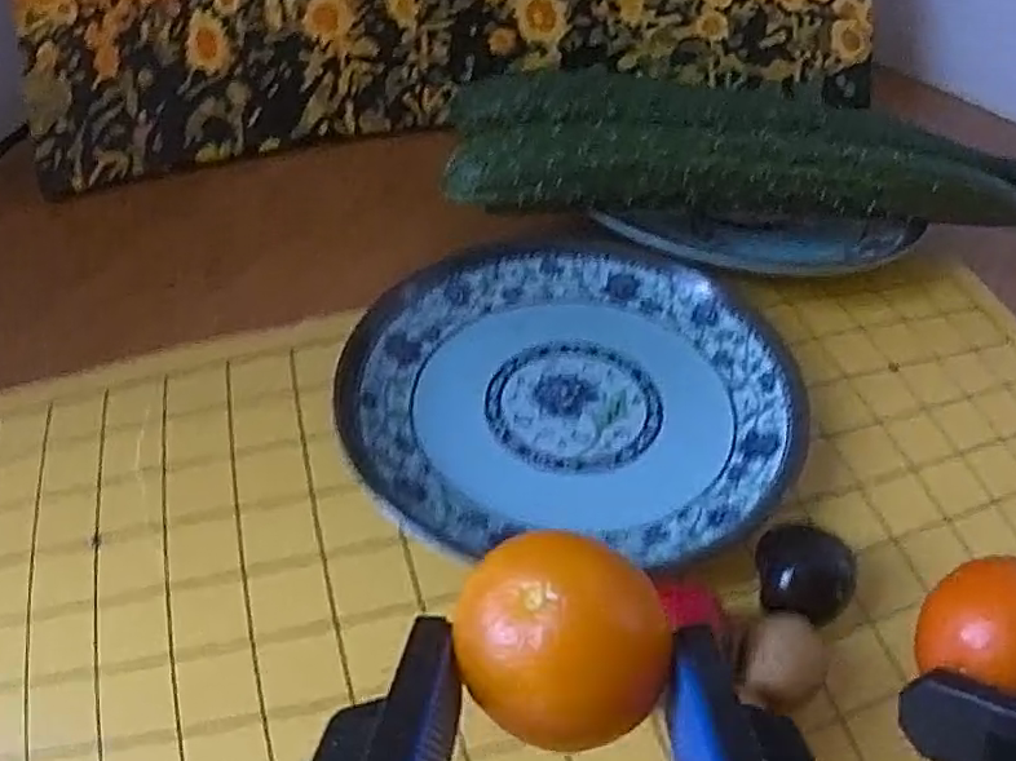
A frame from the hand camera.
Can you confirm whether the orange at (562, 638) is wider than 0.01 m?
yes

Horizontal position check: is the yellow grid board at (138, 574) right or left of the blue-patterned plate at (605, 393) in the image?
left

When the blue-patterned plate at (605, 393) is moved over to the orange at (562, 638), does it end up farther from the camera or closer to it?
closer

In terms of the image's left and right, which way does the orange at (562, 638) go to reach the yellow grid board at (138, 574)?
left

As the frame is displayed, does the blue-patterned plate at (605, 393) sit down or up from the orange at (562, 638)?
up

